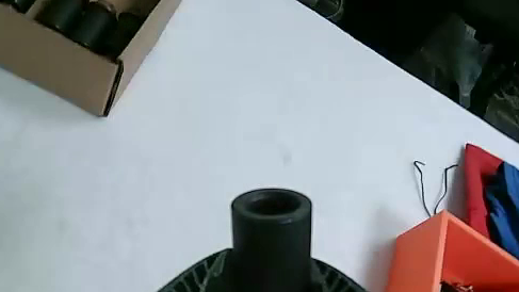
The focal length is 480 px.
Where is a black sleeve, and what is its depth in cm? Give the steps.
Location: (272, 265)
Edge pixels: (233, 269), (312, 269)
Apparent span = 312 − 233 = 79 px
Real span ≈ 2.1 cm
Distance = focal length × real span / apparent span = 480 × 2.1 / 79 = 12.8 cm
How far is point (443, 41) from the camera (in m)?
2.008
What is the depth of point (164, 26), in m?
0.354
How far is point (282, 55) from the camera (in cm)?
41.8
